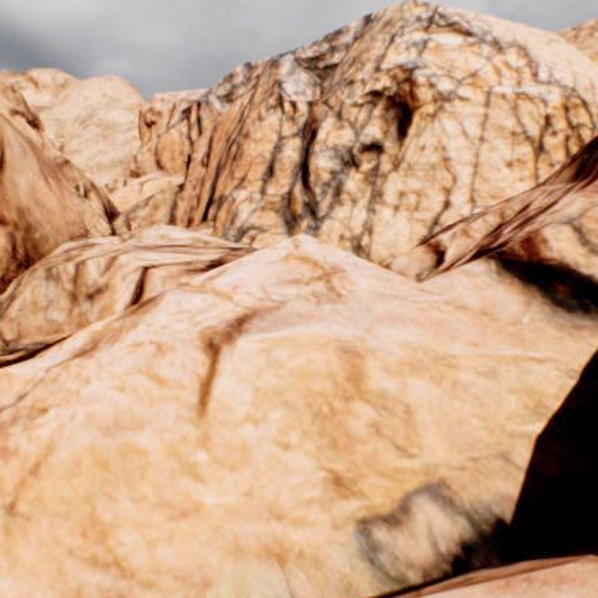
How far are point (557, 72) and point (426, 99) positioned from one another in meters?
4.38

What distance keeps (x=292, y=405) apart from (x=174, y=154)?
114 feet

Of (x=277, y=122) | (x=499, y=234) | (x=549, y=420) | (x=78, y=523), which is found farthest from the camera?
(x=277, y=122)

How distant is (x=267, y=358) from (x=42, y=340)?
4.26m

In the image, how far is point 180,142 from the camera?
34852 millimetres

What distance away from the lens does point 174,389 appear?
4216 millimetres

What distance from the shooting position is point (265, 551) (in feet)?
11.5

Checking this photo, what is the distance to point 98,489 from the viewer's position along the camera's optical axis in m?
3.80

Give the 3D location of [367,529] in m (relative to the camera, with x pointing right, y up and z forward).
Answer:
(0.56, -1.89, 3.55)

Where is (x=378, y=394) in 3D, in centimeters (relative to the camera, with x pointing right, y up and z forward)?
(76, -92, 414)

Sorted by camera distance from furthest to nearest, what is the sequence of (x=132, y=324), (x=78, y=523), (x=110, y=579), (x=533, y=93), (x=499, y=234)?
1. (x=533, y=93)
2. (x=499, y=234)
3. (x=132, y=324)
4. (x=78, y=523)
5. (x=110, y=579)

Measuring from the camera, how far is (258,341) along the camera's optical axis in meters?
4.51

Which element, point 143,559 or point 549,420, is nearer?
point 143,559

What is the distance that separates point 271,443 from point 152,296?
285 centimetres

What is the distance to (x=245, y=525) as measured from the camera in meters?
3.61

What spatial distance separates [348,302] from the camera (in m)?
5.19

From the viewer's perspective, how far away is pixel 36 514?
12.2ft

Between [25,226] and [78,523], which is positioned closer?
[78,523]

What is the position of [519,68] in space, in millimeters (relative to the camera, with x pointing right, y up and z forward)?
(7636, 7960, 14962)

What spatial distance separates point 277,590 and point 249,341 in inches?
85.5

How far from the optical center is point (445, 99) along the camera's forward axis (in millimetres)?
15108

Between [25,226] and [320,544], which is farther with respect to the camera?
[25,226]

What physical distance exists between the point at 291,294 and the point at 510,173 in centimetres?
1240
